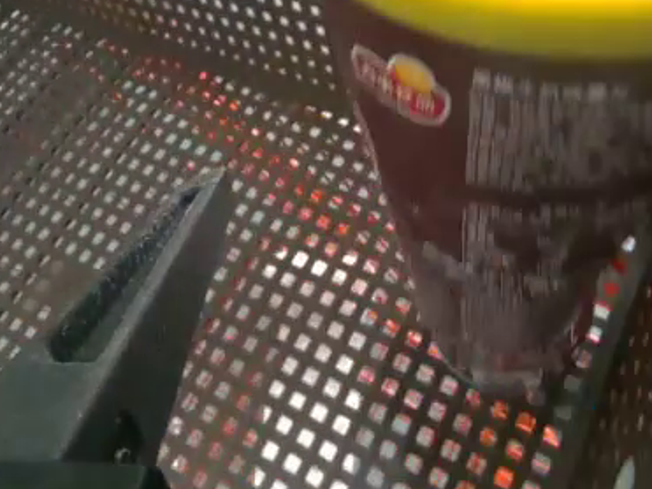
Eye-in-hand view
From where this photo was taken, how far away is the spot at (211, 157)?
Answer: 12.5 inches
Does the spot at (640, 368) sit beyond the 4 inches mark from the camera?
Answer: yep
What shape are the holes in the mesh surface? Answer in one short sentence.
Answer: The holes are small squares.
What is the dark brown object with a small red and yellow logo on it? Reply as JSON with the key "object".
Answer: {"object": "drink bottle"}
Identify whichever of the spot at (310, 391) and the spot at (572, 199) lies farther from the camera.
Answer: the spot at (310, 391)
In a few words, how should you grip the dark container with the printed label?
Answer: Firmly around its sides, without crushing
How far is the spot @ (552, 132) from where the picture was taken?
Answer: 2.5 inches
